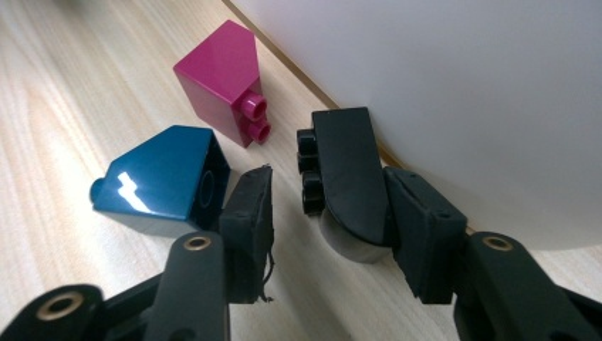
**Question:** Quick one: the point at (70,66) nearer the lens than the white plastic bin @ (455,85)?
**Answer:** No

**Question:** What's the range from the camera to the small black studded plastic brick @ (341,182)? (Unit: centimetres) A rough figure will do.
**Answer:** 9 cm

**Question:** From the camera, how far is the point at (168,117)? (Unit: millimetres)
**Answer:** 141 mm

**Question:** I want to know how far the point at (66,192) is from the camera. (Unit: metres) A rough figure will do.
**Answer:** 0.13 m

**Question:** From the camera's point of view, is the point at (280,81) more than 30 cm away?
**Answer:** No

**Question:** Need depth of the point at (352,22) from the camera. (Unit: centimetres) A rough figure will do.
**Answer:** 9 cm

